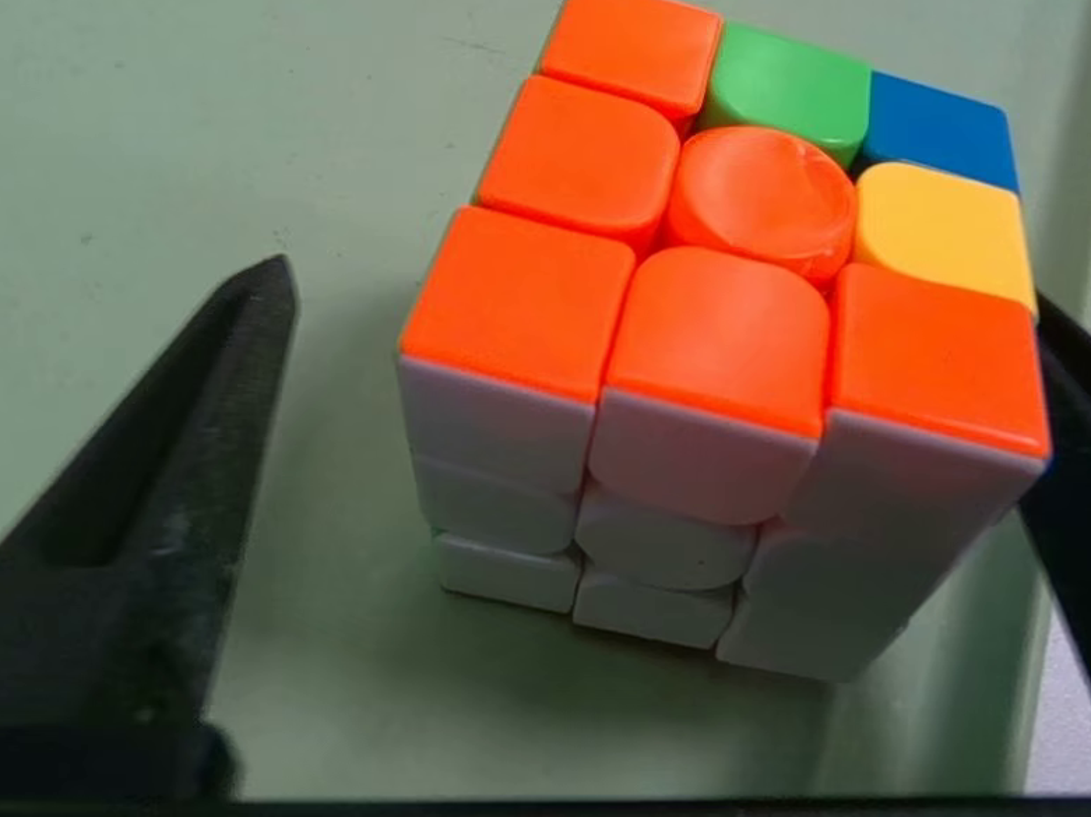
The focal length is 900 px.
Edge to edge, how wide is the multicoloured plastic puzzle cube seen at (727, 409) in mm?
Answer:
around 56 millimetres
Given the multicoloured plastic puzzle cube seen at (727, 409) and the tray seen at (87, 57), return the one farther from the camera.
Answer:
the tray
